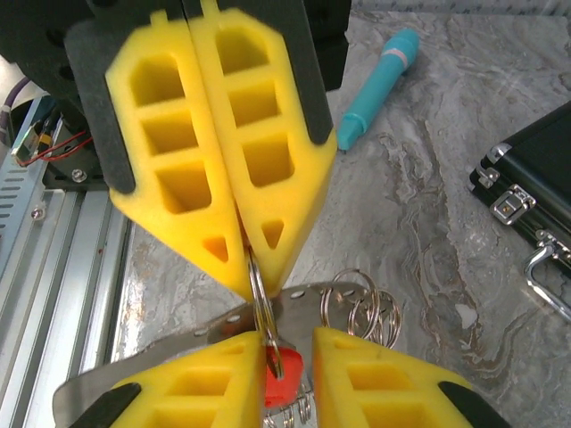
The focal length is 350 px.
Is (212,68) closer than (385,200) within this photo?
Yes

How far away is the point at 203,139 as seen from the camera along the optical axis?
7.5 centimetres

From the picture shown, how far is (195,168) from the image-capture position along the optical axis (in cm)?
7.7

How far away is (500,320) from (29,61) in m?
0.356

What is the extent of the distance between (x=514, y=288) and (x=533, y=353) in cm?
5.8

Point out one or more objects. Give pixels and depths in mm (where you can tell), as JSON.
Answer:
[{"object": "black case", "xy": [527, 174], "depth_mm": 316}, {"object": "keyring", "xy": [256, 280]}, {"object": "teal stick", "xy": [378, 84], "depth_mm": 428}]

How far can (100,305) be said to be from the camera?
28.4 centimetres

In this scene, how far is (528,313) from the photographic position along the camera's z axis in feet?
1.008

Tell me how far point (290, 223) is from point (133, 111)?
0.136 feet

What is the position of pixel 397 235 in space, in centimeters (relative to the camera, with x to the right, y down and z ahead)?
(10.9, 2.1, 34.2)

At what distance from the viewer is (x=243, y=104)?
0.078 m

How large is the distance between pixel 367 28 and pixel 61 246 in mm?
529

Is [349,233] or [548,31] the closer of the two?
[349,233]

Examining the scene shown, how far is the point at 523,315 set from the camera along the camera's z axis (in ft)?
1.003

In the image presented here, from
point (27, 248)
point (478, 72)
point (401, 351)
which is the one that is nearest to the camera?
point (401, 351)

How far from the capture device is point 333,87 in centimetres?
13.9

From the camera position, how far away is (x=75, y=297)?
286 mm

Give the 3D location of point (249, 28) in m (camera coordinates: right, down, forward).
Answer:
(-0.008, -0.041, 0.076)
